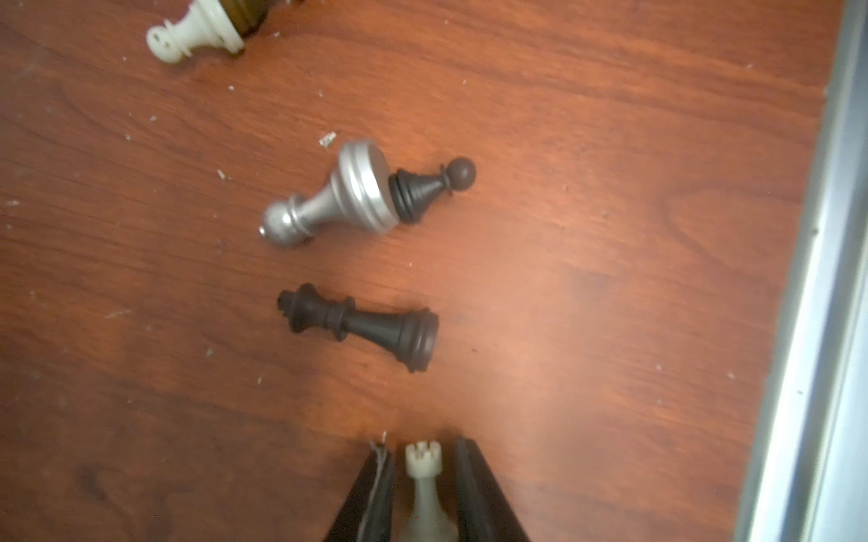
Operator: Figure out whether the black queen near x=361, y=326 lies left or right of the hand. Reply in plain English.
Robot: Measured against the claw, the black queen near x=361, y=326 lies left.
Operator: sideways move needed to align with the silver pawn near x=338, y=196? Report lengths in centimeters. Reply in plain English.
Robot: The TCP must translate sideways to align with the silver pawn near x=338, y=196, by 2.5cm to the left.
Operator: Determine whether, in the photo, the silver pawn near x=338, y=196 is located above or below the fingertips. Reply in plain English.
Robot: In the photo, the silver pawn near x=338, y=196 is above the fingertips.
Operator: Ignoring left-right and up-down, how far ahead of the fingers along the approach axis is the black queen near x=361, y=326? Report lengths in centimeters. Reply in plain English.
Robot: The remaining forward travel before the fingers are even with the black queen near x=361, y=326 is 1.1cm.
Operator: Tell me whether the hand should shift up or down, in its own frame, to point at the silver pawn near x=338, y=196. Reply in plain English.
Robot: In the gripper's frame, pointing straight at the silver pawn near x=338, y=196 requires the gripper to move up.
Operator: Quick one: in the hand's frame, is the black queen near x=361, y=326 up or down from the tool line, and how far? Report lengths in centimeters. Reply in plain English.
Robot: The up/down offset of the black queen near x=361, y=326 from the tool axis, in the tool frame, is 3.5cm up.
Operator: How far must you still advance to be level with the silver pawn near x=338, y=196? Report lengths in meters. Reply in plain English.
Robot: The gripper's remaining advance to be level with the silver pawn near x=338, y=196 is 0.020m.
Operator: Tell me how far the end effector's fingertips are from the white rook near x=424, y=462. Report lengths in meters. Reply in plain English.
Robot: The white rook near x=424, y=462 lies roughly 0.005m from the fingertips.
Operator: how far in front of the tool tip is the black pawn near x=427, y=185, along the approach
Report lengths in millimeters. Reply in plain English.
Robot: The approach depth from the fingertips to the black pawn near x=427, y=185 is about 28mm.
